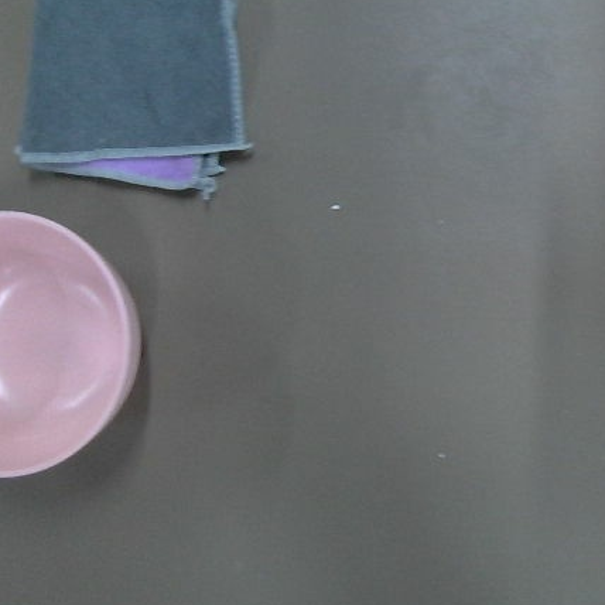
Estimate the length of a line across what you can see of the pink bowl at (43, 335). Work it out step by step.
True size: about 12.9 cm
Opposite edges: (42, 218), (42, 470)
Apparent size = 470 - 218 = 252 px
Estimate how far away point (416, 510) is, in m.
0.371
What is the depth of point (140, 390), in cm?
38.4
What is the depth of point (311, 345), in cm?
37.9
